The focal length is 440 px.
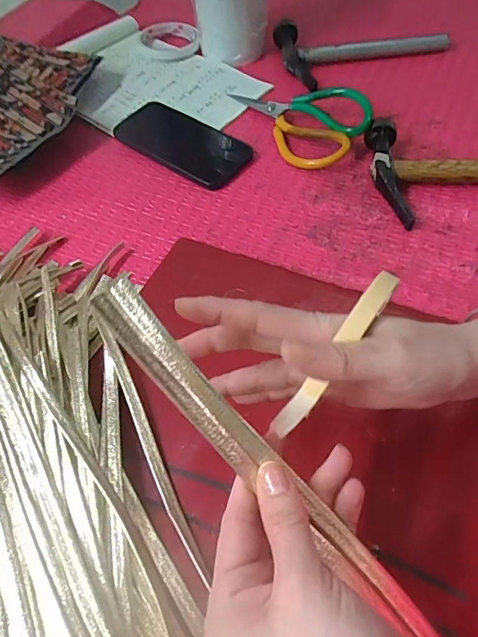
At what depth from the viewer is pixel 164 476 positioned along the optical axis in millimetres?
290

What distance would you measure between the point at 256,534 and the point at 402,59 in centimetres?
62.5

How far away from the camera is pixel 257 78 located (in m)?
0.588

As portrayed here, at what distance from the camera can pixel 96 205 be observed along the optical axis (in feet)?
1.572

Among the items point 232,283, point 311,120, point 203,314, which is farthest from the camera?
point 311,120

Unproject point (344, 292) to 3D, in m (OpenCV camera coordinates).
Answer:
(0.091, -0.022, 0.379)

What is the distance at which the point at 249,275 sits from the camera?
15.34 inches

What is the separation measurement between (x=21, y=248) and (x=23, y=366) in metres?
0.174

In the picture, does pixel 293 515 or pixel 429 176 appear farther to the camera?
pixel 429 176

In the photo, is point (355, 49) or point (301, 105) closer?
point (301, 105)

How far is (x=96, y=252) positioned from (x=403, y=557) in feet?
1.199

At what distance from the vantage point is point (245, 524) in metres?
0.185

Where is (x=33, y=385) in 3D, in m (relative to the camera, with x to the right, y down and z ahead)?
(-0.142, 0.046, 0.306)

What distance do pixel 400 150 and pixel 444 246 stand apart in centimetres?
14.5

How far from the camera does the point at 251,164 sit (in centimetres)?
50.3

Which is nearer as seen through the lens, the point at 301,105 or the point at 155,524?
the point at 155,524

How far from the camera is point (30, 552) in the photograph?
0.247m

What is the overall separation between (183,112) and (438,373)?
0.484 m

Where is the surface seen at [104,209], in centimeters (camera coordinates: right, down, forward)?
(-14.4, -11.7, 47.5)

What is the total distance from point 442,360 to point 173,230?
31.9 centimetres

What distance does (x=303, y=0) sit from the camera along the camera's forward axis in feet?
2.225

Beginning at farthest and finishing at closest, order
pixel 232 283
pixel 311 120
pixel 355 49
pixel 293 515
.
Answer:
pixel 355 49 → pixel 311 120 → pixel 232 283 → pixel 293 515

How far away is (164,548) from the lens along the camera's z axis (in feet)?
0.896
